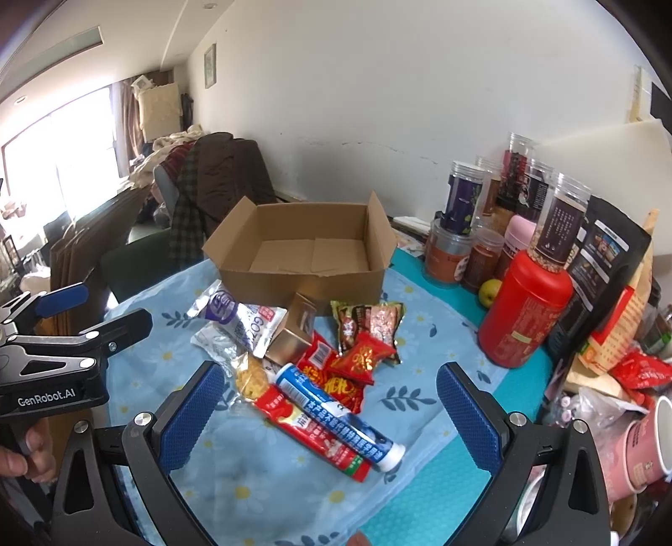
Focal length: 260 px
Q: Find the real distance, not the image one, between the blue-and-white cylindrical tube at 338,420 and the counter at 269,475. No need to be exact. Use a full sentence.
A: A straight line from the blue-and-white cylindrical tube at 338,420 to the counter at 269,475 would be 10 cm long.
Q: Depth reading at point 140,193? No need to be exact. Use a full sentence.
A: Looking through the camera, point 140,193 is about 98 cm away.
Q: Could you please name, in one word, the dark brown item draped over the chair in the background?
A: Clothing
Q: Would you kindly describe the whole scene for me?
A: A table with a light blue floral cloth holds a pile of colourful packaged items in front of an open carton, with black gripper jaws in the foreground. Clear jars, a red container, pouches and pink cups crowd the right side of the table. Behind it are a white wall, a chair draped with dark clothing and a bright window on the left.
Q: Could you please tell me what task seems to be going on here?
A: Someone seems to be using hand-held grippers to pack assorted snacks into a box.
